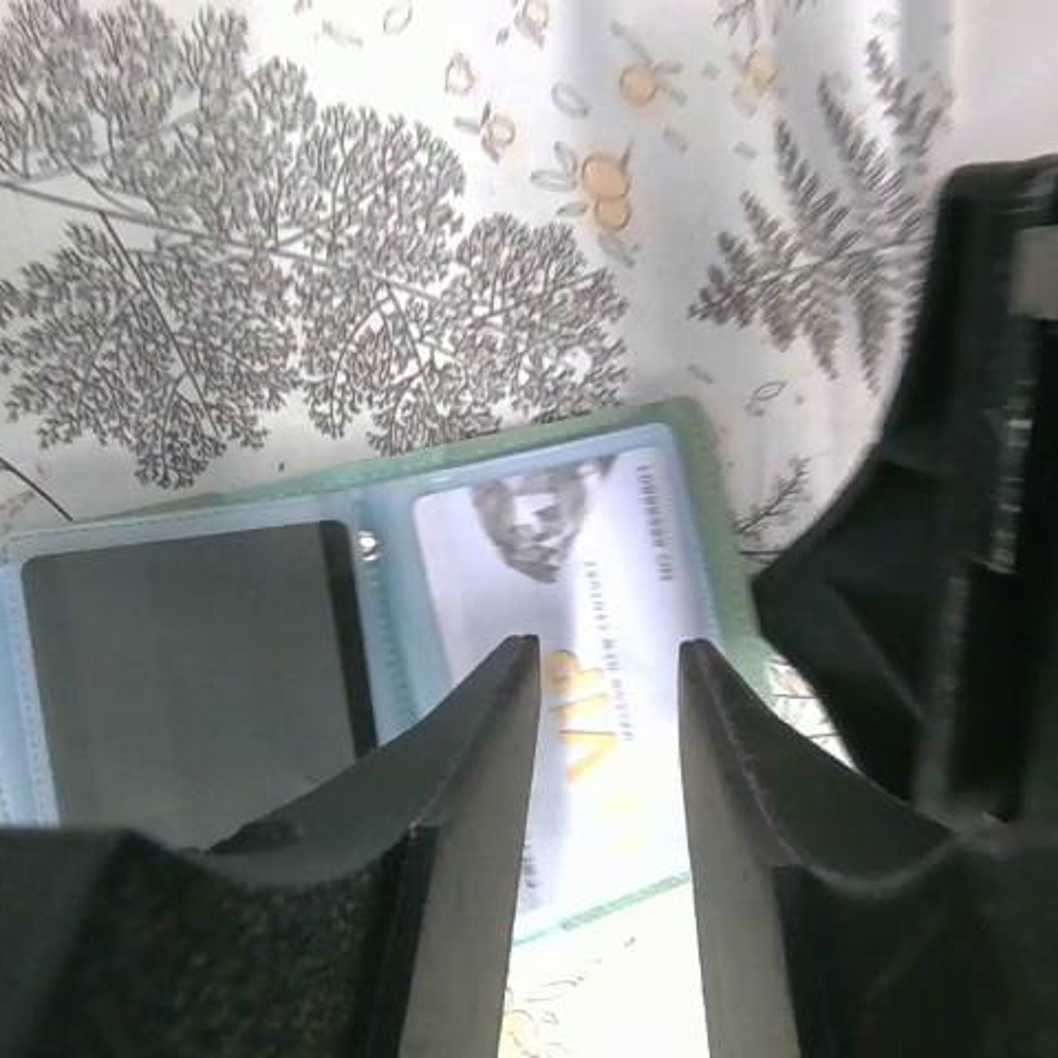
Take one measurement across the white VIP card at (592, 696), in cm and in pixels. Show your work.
Physical span ≈ 9.2 cm
Endpoints: (541, 471), (636, 890)
Span in the image = √((636 − 541)² + (890 − 471)²) = 430 px
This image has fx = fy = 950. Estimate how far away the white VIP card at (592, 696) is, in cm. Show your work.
Distance = focal length × physical span / span in the image = 950 × 9.2 / 430 = 20.3 cm
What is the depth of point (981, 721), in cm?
13.2
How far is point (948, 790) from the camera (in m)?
0.135
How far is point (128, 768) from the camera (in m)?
0.170
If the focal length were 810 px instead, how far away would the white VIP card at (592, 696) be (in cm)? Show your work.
Distance = focal length × physical span / span in the image = 810 × 9.2 / 430 = 17.3 cm
